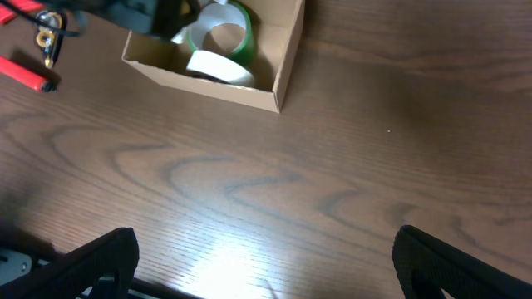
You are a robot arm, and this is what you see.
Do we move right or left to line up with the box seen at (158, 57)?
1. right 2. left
2. left
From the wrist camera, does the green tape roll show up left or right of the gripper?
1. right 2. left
2. left
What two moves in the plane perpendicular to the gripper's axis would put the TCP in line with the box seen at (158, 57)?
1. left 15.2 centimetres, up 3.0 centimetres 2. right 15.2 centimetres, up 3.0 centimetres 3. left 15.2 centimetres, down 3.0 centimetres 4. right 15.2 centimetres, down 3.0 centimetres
1. left 15.2 centimetres, up 3.0 centimetres
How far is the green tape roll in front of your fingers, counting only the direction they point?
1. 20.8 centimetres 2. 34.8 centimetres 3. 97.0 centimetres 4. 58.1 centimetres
2. 34.8 centimetres
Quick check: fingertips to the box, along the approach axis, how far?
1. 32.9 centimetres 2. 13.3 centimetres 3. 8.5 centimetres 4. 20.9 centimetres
1. 32.9 centimetres
